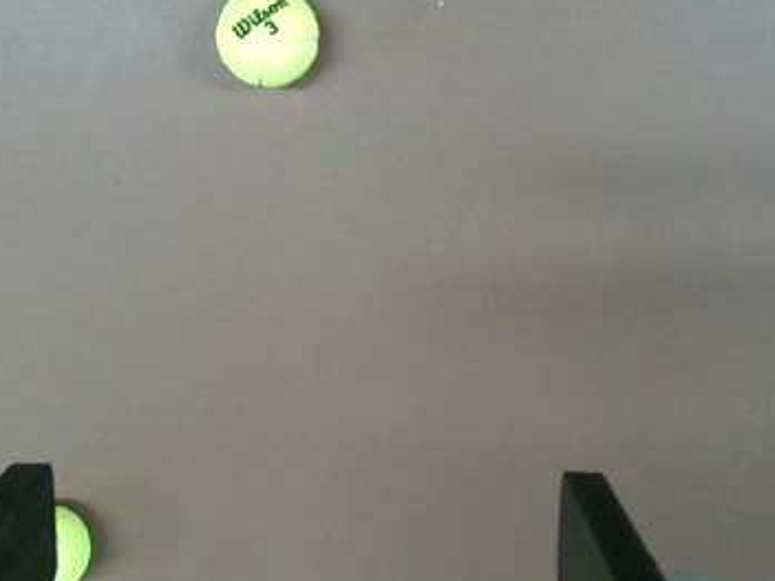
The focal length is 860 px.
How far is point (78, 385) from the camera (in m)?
0.650
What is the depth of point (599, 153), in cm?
62.2
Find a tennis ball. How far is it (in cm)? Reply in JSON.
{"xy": [268, 36], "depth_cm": 55.1}
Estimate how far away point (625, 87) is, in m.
0.615
